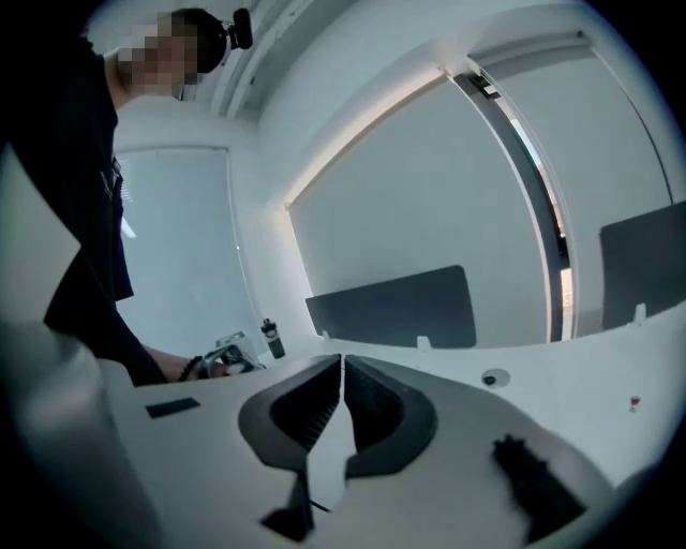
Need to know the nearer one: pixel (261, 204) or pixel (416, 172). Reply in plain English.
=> Depth-wise, of pixel (261, 204) and pixel (416, 172), the nearer is pixel (416, 172).
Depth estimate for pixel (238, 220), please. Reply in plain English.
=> In this image, the depth of pixel (238, 220) is roughly 90.4 cm.
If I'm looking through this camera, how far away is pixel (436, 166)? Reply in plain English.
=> The camera sees pixel (436, 166) at a depth of 44.0 cm.
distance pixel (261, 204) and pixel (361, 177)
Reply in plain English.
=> Going straight from pixel (261, 204) to pixel (361, 177) covers 76.0 cm.
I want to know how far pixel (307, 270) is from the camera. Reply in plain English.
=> Pixel (307, 270) has a depth from the camera of 105.9 cm.
